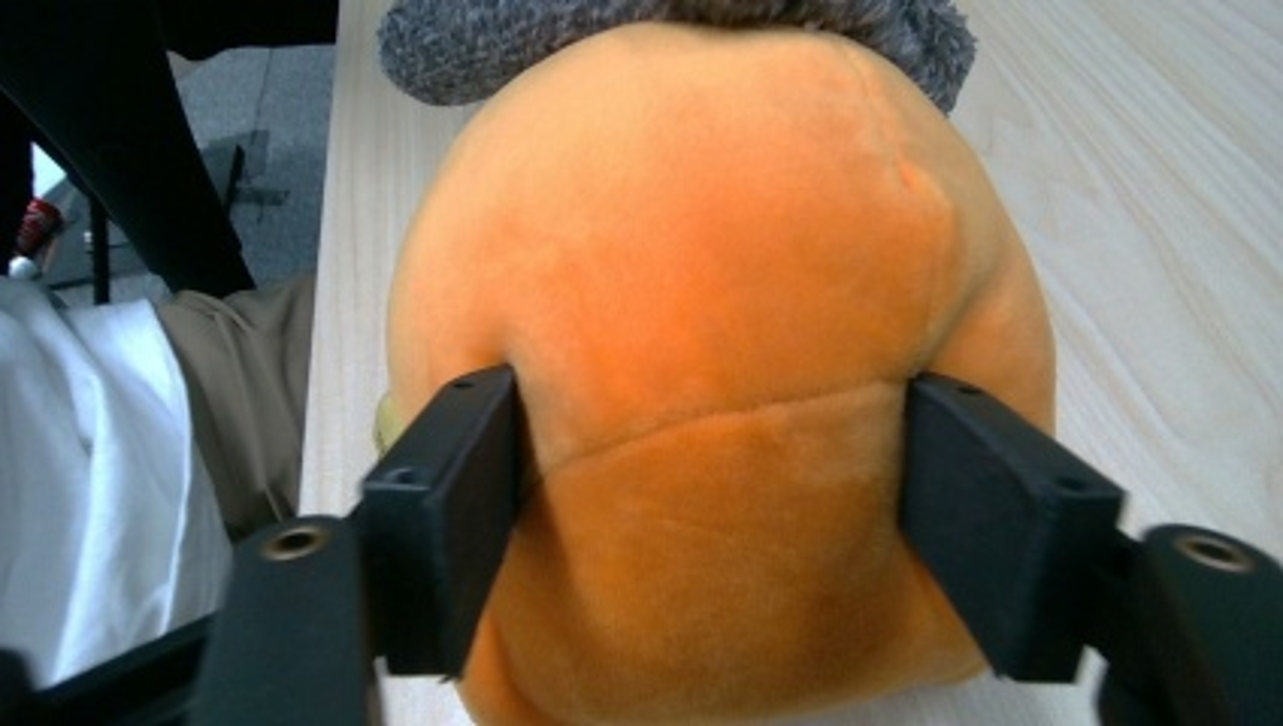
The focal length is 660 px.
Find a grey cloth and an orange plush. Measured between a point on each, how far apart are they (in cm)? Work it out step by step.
Grey cloth: at (455, 43), depth ≈ 13.8 cm
Orange plush: at (715, 240), depth ≈ 8.2 cm
Difference in the image plane ≈ 7.1 cm
Depth difference = 13.8 − 8.2 = 5.6 cm
Distance = √(difference in the image plane² + depth difference²) = √(7.1² + 5.6²) = 9.0 cm
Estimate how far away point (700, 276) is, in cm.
8.1
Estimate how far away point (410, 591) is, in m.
0.06
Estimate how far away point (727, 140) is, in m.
0.08
